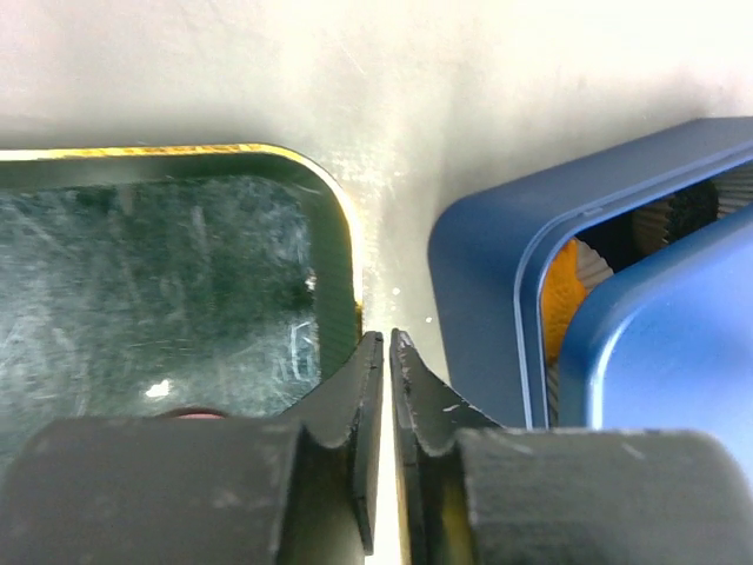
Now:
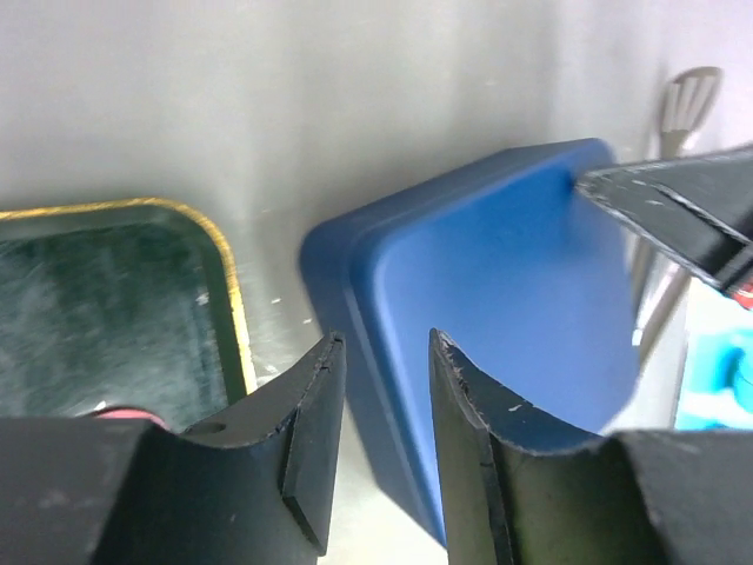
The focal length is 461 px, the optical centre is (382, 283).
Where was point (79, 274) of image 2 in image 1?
[161, 240]
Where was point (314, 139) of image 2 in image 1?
[470, 83]
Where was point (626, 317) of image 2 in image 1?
out of view
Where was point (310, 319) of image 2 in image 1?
[431, 317]
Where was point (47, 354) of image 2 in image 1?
[116, 340]
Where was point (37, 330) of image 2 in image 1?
[105, 308]
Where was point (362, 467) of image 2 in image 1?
hidden
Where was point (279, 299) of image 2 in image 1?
[399, 290]
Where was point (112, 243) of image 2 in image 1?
[205, 201]
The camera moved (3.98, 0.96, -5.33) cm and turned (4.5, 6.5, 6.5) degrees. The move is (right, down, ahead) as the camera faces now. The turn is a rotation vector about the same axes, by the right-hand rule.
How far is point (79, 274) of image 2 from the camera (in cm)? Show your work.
Match in image 1: (161, 240)
Lens distortion: small
Corrected for the turn = (161, 240) rotated by (-4.5, -6.5, -6.5) degrees = (92, 305)
Shift in y = 305 - 274 = 31 px
Pixels from centre = 305 - 283 = 22 px
Depth = (focal length * move down - pixels from centre * move ahead) / shift = (461 * 0.96 - 22 * (-5.33)) / 31 = (442.56 - (-117.26)) / 31 = 559.82 / 31 = 18.1 cm
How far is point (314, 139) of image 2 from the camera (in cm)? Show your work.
Match in image 1: (470, 83)
Lens distortion: small
Corrected for the turn = (470, 83) rotated by (-4.5, -6.5, -6.5) degrees = (395, 121)
Shift in x = 395 - 314 = 81 px
Pixels from centre = 395 - 382 = 13 px
Depth = (focal length * move right - pixels from centre * move ahead) / shift = (461 * 3.98 - 13 * (-5.33)) / 81 = (1834.78 - (-69.29)) / 81 = 1904.07 / 81 = 23.5 cm
